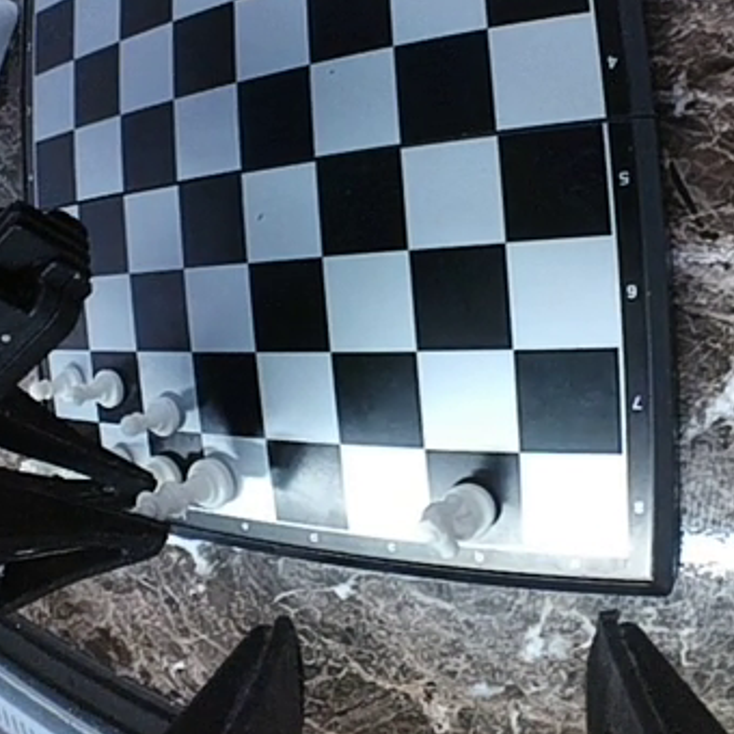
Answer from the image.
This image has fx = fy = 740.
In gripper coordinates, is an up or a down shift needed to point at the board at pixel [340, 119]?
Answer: Up.
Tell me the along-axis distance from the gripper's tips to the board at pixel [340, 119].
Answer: ~17.3cm.
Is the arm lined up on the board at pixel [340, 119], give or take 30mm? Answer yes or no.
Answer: No.
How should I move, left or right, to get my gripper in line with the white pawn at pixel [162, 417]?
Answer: Left.
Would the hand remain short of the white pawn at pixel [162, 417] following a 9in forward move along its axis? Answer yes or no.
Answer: No.
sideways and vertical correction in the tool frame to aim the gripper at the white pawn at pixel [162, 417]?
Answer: 10.9cm to the left; 7.5cm down.
